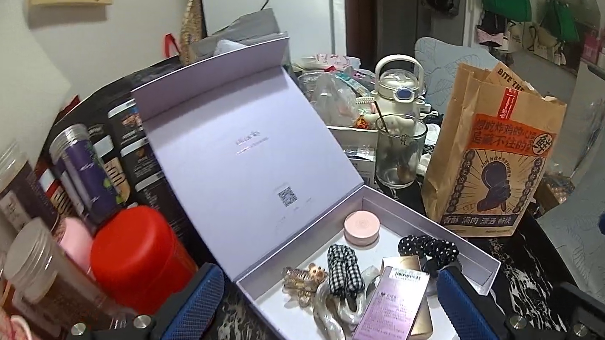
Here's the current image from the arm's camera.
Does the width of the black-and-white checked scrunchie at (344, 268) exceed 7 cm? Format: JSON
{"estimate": false}
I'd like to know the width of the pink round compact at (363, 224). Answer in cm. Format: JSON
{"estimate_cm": 4.9}
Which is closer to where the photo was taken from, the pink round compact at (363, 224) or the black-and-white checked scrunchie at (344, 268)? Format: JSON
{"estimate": "black-and-white checked scrunchie"}
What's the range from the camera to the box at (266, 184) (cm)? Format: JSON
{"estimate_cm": 30.5}
